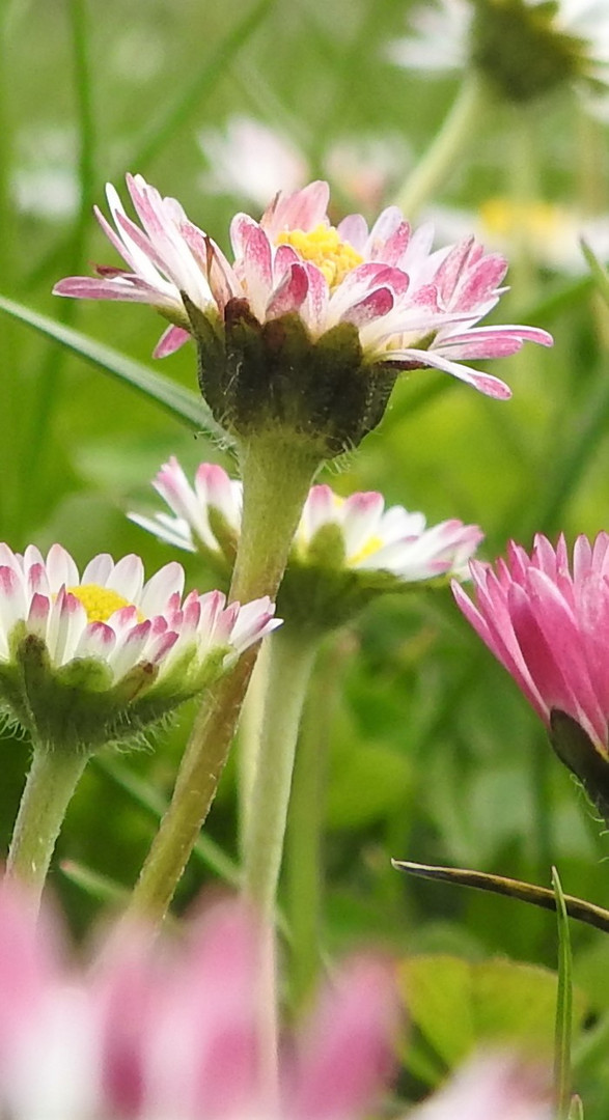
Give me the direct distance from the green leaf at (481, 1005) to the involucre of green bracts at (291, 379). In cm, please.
About 4cm

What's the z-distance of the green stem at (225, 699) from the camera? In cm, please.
About 10cm

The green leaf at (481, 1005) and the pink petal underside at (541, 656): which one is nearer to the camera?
The pink petal underside

